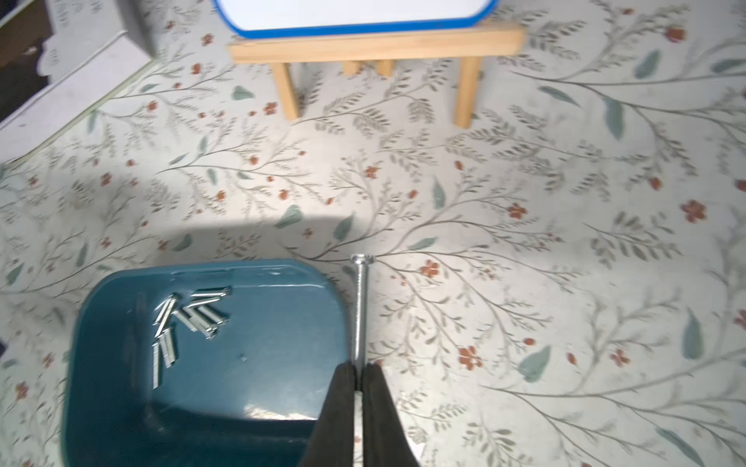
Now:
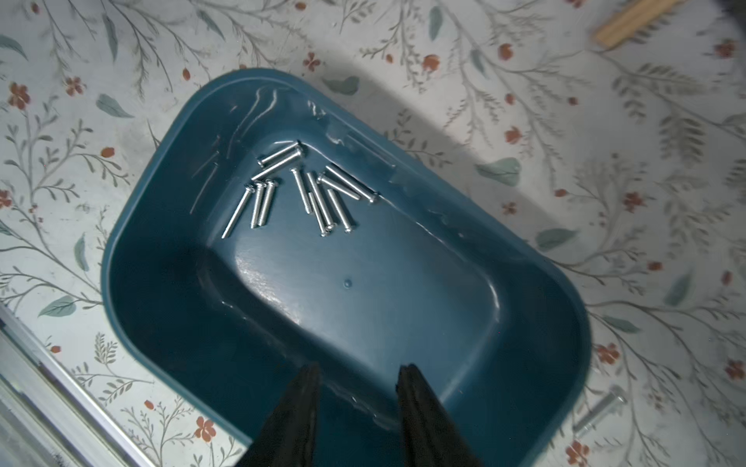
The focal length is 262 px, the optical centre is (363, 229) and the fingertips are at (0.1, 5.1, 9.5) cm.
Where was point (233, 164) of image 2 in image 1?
[142, 335]
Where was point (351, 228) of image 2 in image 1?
[225, 320]
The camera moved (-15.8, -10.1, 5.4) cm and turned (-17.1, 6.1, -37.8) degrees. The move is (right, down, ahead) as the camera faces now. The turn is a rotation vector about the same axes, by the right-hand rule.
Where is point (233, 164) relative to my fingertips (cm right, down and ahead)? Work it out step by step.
Match in image 1: (142, 335)
Lens distortion: small
Without the rotation = (142, 335) rotated by (17.1, -6.1, 37.8) degrees = (92, 82)
Shift in x = 92 − 233 = -141 px
Pixels from centre = 92 − 363 = -271 px
Depth = (focal length × move right − pixels from centre × move ahead) / shift = (262 × (-15.8) − (-271) × 5.4) / (-141) = (-4139.6 − (-1463.4)) / (-141) = -2676.2 / (-141) = 19.0 cm
Right of the camera ≈ -9.4 cm
Down from the camera ≈ -4.4 cm
Offset = (right, down, depth) − fingertips = (-9.4, -4.4, 19.0) − (0.1, 5.1, 9.5) = (-9.5, -9.5, 9.5) cm
Would closing now pinch that exact spot? no
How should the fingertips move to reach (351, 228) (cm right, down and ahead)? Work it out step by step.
Match in image 1: (225, 320)
Lens distortion: small
Without the rotation = (225, 320) rotated by (17.1, -6.1, 37.8) degrees = (186, 129)
Shift in x = 186 − 351 = -165 px
Pixels from centre = 186 − 363 = -177 px
Depth = (focal length × move right − pixels from centre × move ahead) / shift = (262 × (-15.8) − (-177) × 5.4) / (-165) = (-4139.6 − (-955.8)) / (-165) = -3183.8 / (-165) = 19.3 cm
Right of the camera = (x − centre x) × depth / focal length = (351 − 363) × 19.3 / 262 = -0.9 cm
Down from the camera = (y − centre y) × depth / focal length = (228 − 229) × 19.3 / 262 = -0.1 cm
Offset = (right, down, depth) − fingertips = (-0.9, -0.1, 19.3) − (0.1, 5.1, 9.5) = (-1.0, -5.2, 9.8) cm
Would closing now pinch that exact spot? no
